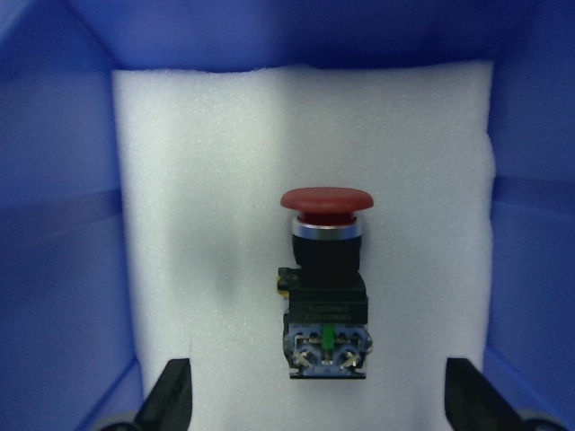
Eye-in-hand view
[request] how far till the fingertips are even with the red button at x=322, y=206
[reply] 0.8 cm
